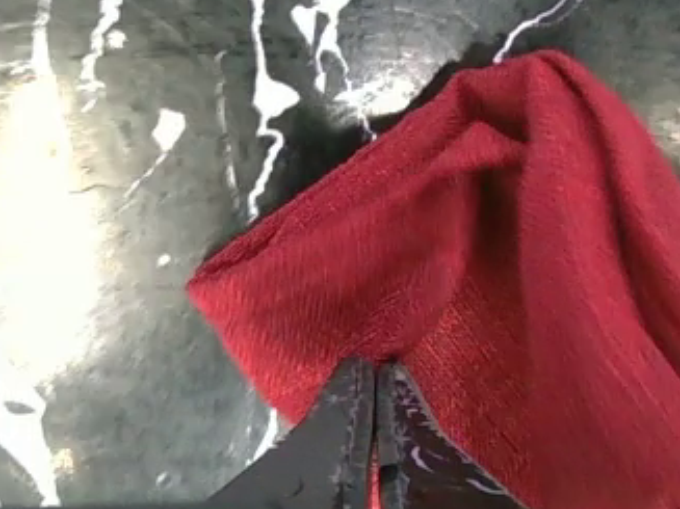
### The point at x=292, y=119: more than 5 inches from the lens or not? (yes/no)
Yes

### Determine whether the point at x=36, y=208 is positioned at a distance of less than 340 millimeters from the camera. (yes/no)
Yes

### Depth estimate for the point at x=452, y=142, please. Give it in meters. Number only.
0.155

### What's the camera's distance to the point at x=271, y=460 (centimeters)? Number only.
9.8

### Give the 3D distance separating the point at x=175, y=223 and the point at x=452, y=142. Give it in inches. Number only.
2.2

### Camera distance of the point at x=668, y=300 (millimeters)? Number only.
146

